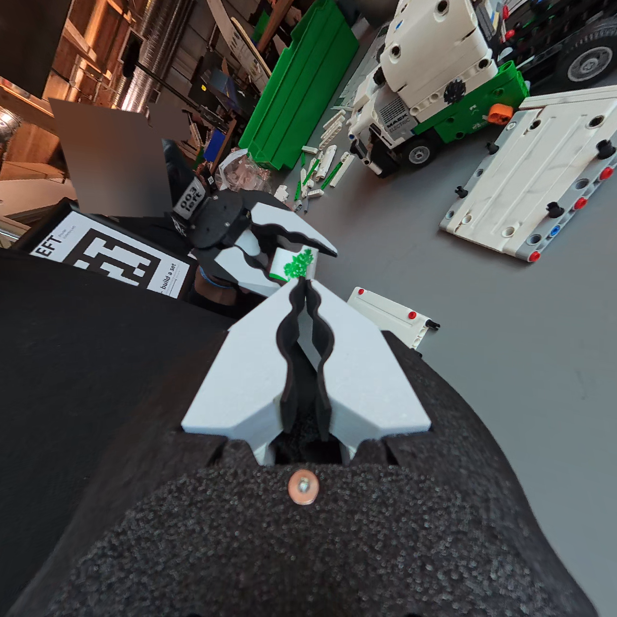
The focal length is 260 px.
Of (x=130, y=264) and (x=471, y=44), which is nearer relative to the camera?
(x=471, y=44)

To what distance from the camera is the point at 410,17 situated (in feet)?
0.56

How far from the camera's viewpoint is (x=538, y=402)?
5.13 inches

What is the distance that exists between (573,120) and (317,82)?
0.52 metres

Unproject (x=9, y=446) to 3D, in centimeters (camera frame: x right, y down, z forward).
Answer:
(-18.4, 8.5, 15.9)

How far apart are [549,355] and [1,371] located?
1.139ft

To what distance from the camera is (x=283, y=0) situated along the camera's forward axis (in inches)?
104.26

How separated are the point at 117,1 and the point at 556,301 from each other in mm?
7993

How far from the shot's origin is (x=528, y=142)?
0.17 metres

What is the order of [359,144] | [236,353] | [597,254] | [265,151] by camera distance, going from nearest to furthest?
[236,353] → [597,254] → [359,144] → [265,151]

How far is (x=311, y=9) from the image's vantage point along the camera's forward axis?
515 millimetres

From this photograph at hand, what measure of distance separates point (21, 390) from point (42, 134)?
25.049 ft

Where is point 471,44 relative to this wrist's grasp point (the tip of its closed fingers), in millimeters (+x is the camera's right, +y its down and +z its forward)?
(100, -146, 6)

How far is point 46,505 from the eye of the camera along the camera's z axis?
0.15m

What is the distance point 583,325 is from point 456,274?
0.246ft

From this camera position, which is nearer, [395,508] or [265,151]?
[395,508]

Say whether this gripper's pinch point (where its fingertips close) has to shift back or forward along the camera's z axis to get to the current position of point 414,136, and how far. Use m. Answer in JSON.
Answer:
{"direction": "forward", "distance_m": 0.084}

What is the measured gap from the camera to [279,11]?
2639 mm

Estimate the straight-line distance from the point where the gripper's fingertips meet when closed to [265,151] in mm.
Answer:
499

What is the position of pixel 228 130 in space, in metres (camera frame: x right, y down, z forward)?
(-0.778, -1.730, 2.522)

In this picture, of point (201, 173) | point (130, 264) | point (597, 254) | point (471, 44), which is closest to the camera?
point (597, 254)

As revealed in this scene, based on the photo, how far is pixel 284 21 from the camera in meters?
3.26

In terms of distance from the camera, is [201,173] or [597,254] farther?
[201,173]

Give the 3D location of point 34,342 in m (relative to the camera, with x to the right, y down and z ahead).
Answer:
(-0.222, 0.027, 0.209)

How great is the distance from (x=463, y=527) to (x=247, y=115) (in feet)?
5.44

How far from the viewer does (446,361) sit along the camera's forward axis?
0.17 metres

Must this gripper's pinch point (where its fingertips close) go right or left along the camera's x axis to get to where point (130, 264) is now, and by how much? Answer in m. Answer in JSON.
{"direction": "left", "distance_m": 0.411}
